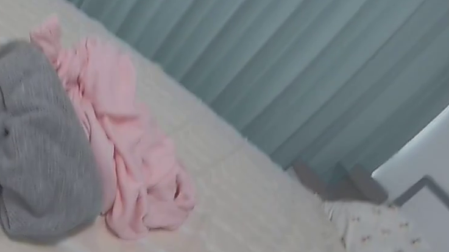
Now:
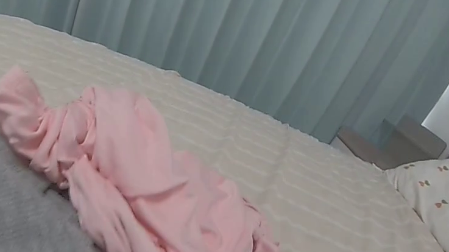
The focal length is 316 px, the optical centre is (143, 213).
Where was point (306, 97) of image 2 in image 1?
[274, 122]
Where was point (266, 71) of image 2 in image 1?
[243, 90]
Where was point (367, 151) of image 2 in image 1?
[315, 184]
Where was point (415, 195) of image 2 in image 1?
[344, 226]
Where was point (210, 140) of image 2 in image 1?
[170, 123]
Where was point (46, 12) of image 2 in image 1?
out of view
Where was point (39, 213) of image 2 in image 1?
[30, 86]
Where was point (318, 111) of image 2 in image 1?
[281, 138]
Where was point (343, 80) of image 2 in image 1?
[310, 116]
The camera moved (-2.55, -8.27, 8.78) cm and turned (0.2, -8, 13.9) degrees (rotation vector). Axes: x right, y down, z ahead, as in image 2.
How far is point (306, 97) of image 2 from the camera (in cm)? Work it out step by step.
Same point in image 1: (274, 122)
Lens distortion: too large to triangulate
Estimated depth: about 126.8 cm
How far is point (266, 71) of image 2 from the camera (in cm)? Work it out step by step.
Same point in image 1: (243, 90)
Lens distortion: too large to triangulate
Estimated depth: about 122.5 cm
